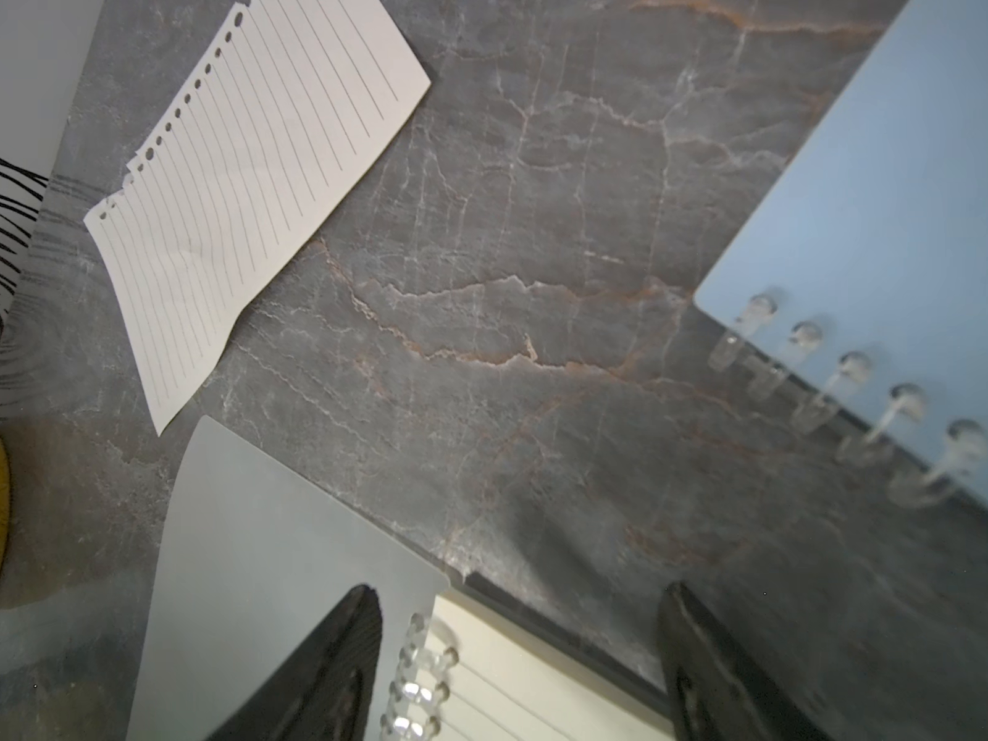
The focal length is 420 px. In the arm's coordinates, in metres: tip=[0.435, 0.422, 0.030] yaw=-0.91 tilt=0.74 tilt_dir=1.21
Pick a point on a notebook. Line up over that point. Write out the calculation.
Notebook: at (916, 276)
Spot straight below the gripper: (548, 581)
Offset right in the image ≈ 0.079 m
Offset up in the image ≈ 0.064 m
Image right, in the arm's axes = (cos(yaw), sin(yaw)) = (cos(-0.91), sin(-0.91)) = (0.614, -0.790)
Image up, in the arm's axes = (-sin(yaw), cos(yaw)) = (0.790, 0.614)
Move = offset right × image right + offset up × image up = 0.079 × (0.614, -0.790) + 0.064 × (0.790, 0.614) = (0.099, -0.023) m
Target = tip + move = (0.435, 0.422) + (0.099, -0.023) = (0.534, 0.399) m
Length of the move = √(0.099² + (-0.023)²) = 0.102 m
Already lined up (within 0.02 m)? 0.102 ≥ 0.02, so no
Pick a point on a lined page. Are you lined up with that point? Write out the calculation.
Lined page: at (307, 83)
Spot straight below the gripper: (548, 581)
Offset right in the image ≈ -0.106 m
Offset up in the image ≈ 0.171 m
Image right, in the arm's axes = (cos(yaw), sin(yaw)) = (cos(-0.91), sin(-0.91)) = (0.614, -0.790)
Image up, in the arm's axes = (-sin(yaw), cos(yaw)) = (0.790, 0.614)
Move = offset right × image right + offset up × image up = -0.106 × (0.614, -0.790) + 0.171 × (0.790, 0.614) = (0.070, 0.189) m
Target = tip + move = (0.435, 0.422) + (0.070, 0.189) = (0.505, 0.611) m
Length of the move = √(0.070² + 0.189²) = 0.202 m
Lined up (within 0.02 m)? 0.202 ≥ 0.02, so no
